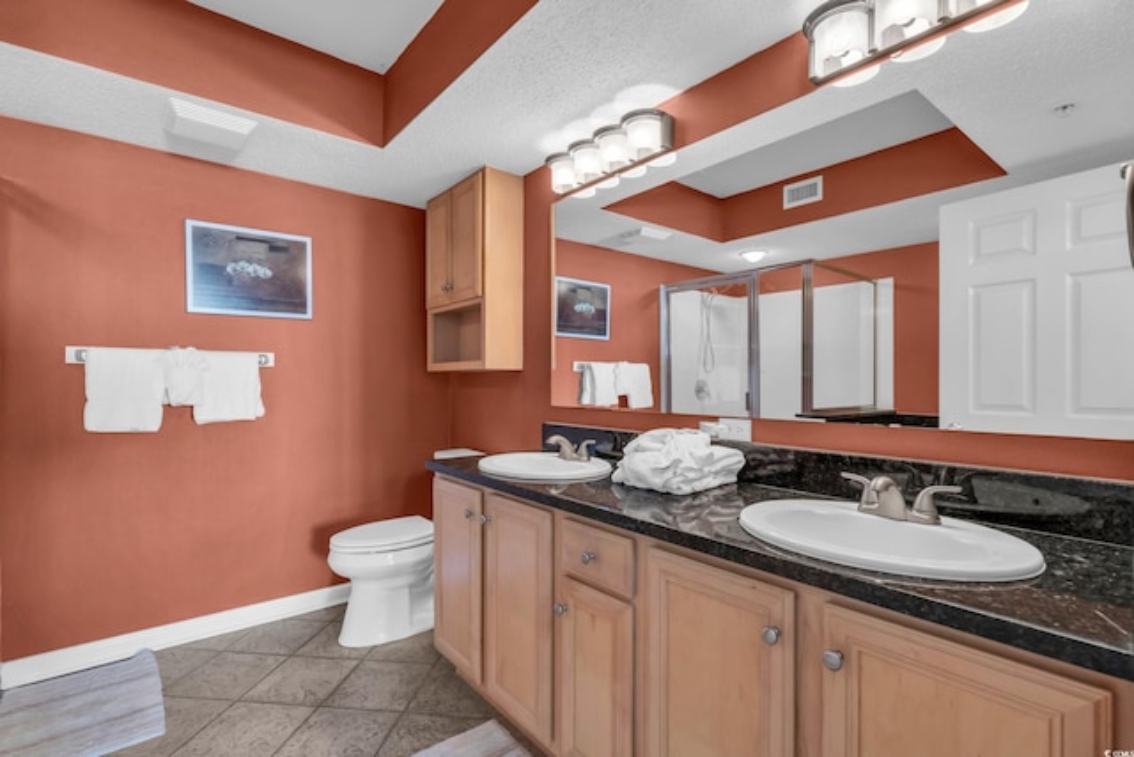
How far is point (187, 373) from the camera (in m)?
2.30
